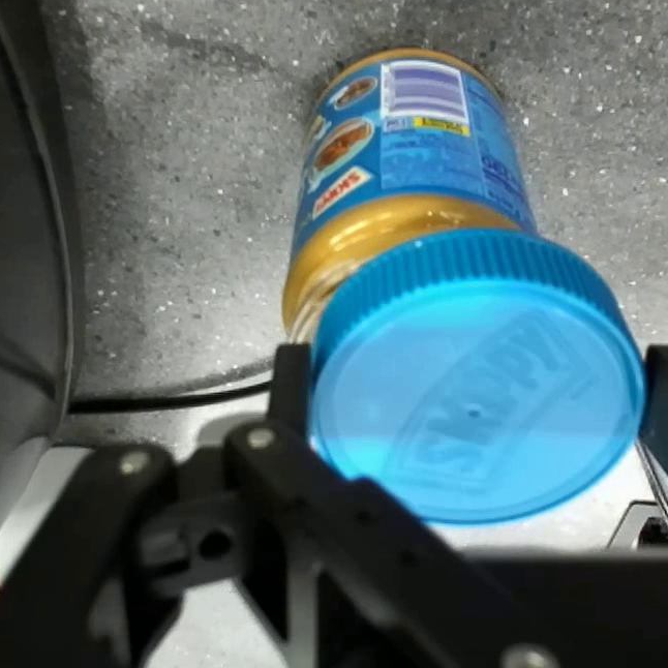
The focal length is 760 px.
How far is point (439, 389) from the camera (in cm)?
15.8
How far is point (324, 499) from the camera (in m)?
0.097
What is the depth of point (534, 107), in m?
0.276
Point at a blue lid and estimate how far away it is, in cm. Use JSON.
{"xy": [478, 397], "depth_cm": 15.8}
